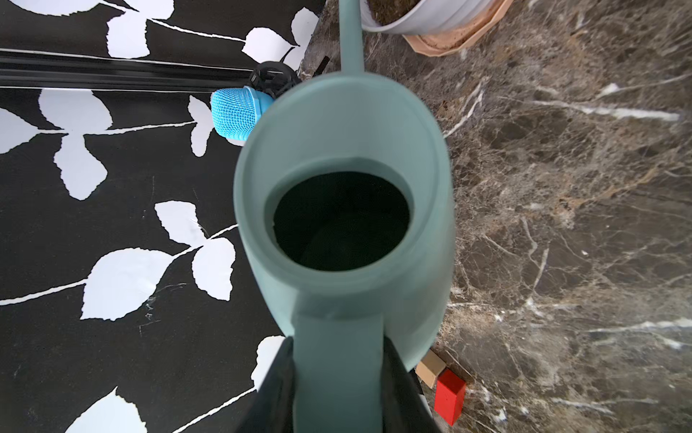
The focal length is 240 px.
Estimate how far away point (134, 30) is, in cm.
35.6
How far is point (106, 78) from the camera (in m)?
0.372
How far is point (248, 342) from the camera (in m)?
0.366
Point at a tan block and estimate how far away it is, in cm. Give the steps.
Position in the image: (431, 366)
Opposite edges: (421, 380), (439, 358)
Size in pixels = √((439 - 421)² + (380 - 358)²) = 28 px
True size ≈ 4.1 cm
Depth = focal length · true size / size in pixels = 240 · 4.1 / 28 = 35.1 cm
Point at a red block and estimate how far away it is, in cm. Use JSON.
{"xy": [450, 393], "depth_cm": 33.3}
